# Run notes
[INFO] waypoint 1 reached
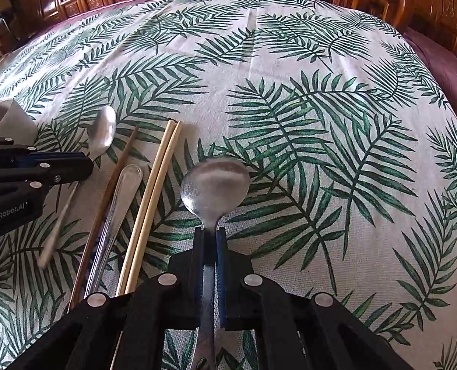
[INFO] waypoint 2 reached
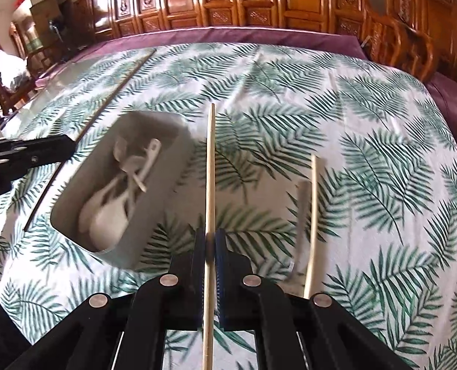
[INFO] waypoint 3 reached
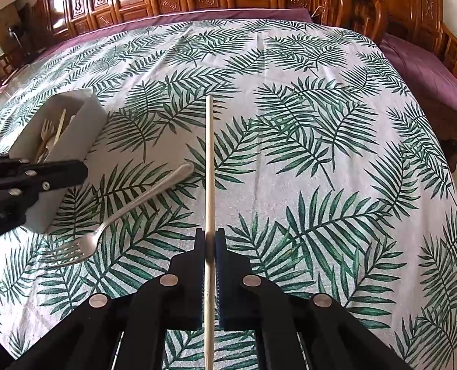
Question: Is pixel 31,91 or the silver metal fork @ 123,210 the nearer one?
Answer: The silver metal fork @ 123,210.

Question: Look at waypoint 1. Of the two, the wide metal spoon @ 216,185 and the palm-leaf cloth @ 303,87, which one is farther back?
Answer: The palm-leaf cloth.

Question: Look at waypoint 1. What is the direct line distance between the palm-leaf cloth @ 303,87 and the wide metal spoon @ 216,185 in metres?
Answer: Around 0.132 m.

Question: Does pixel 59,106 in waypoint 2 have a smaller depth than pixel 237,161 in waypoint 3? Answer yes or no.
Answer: No.

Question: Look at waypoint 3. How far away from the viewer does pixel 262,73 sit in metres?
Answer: Around 0.329 m.

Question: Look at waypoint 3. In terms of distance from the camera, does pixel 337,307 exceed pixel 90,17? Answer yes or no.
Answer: No.

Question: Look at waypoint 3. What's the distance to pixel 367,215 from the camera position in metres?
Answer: Around 0.193 m.

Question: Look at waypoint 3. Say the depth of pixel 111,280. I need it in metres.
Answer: Around 0.174 m.

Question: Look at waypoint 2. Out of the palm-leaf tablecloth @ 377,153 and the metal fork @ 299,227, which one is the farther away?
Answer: The palm-leaf tablecloth.

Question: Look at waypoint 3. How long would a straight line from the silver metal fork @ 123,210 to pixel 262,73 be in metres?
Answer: Around 0.285 m.

